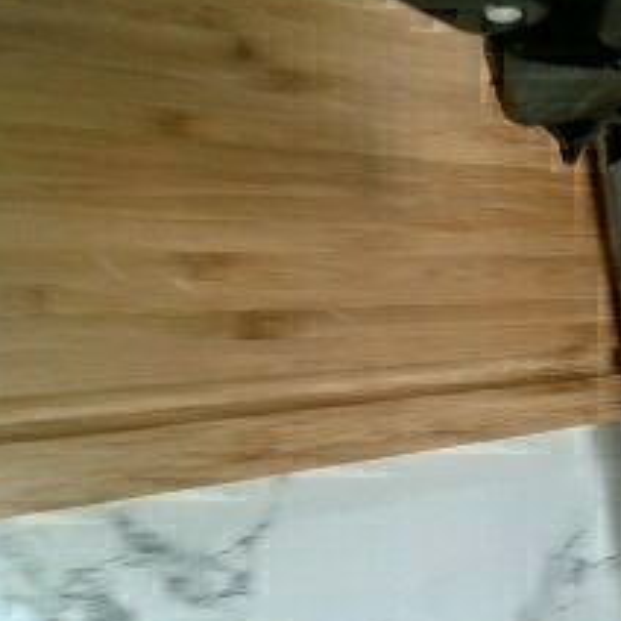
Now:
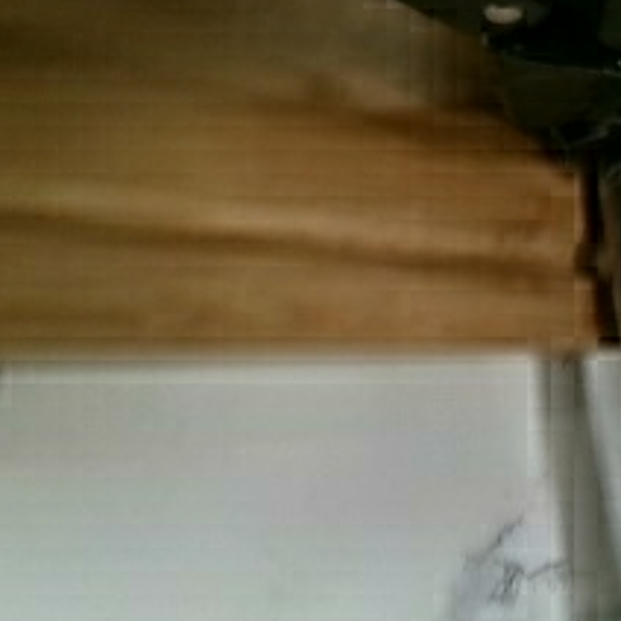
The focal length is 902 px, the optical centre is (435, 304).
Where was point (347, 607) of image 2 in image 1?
[477, 590]
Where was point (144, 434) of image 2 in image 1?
[360, 497]
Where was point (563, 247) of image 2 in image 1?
[600, 357]
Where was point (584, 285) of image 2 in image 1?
[618, 377]
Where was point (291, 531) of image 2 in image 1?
[442, 547]
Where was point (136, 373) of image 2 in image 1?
[353, 463]
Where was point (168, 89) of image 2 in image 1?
[366, 312]
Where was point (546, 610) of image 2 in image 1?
[605, 588]
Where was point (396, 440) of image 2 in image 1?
[501, 486]
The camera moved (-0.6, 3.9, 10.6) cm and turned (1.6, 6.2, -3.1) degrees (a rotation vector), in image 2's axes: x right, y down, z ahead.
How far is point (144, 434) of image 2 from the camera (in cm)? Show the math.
Same point in image 1: (360, 497)
Lens distortion: small
Without the rotation = (360, 497) rotated by (-1.6, -6.2, 3.1) degrees = (248, 520)
Parallax in x = 248 - 144 = 104 px
Pixels from centre = 248 - 435 = -187 px
Depth = (focal length * move right - pixels from centre * move ahead) / parallax = (902 * (-0.6) - (-187) * 10.6) / 104 = (-541.2 - (-1982.2)) / 104 = 1441 / 104 = 13.9 cm
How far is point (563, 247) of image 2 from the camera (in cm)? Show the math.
Same point in image 1: (600, 357)
Lens distortion: small
Without the rotation = (600, 357) rotated by (-1.6, -6.2, 3.1) degrees = (497, 388)
Parallax in y = 388 - 247 = 141 px
Pixels from centre = 388 - 304 = 84 px
Depth = (focal length * move down - pixels from centre * move ahead) / parallax = (902 * 3.9 - 84 * 10.6) / 141 = (3517.8 - 890.4) / 141 = 2627.4 / 141 = 18.6 cm
